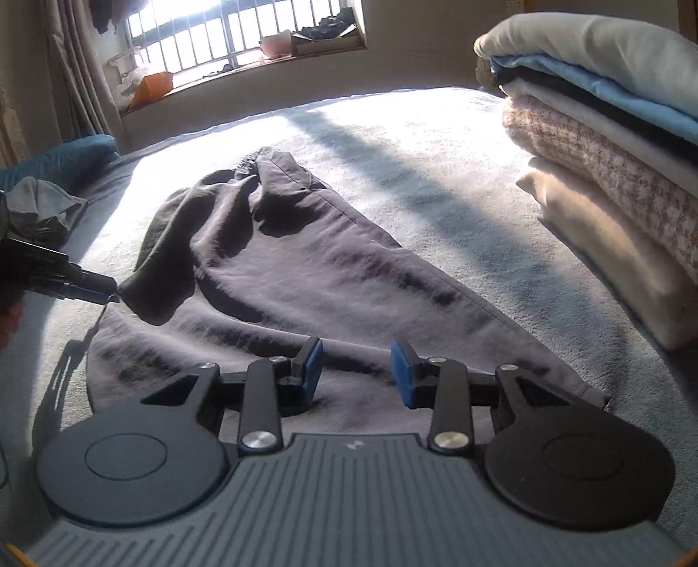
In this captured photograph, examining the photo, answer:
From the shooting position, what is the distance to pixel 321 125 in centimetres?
67.1

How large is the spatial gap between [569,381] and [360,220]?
0.230 metres

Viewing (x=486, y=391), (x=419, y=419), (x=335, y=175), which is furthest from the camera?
(x=335, y=175)

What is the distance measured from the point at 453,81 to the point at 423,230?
143.8 cm

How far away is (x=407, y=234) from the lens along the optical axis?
328mm

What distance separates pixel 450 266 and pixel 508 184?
0.183 metres

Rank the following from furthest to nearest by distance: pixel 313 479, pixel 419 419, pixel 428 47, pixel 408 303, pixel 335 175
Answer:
1. pixel 428 47
2. pixel 335 175
3. pixel 408 303
4. pixel 419 419
5. pixel 313 479

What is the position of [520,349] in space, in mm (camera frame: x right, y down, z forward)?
(112, 52, 199)

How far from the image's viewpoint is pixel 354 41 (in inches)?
54.00

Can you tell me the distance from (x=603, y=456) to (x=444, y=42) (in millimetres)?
1711

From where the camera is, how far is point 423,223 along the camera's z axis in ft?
1.114

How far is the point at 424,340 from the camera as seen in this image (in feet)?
0.724

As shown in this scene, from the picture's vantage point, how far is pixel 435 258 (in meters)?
0.296

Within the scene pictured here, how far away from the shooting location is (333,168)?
0.475m

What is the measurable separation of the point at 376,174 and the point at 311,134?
271 millimetres

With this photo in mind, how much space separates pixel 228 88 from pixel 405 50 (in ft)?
2.976

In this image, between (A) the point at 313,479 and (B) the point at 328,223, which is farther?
(B) the point at 328,223

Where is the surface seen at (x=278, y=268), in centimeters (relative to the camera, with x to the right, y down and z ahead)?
(-7.1, -0.5, 29.4)

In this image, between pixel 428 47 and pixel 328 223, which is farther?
pixel 428 47

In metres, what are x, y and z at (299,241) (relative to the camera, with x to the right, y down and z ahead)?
(-0.055, -0.032, 0.317)

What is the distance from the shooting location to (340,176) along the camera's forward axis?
448mm

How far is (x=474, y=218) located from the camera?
1.096 ft
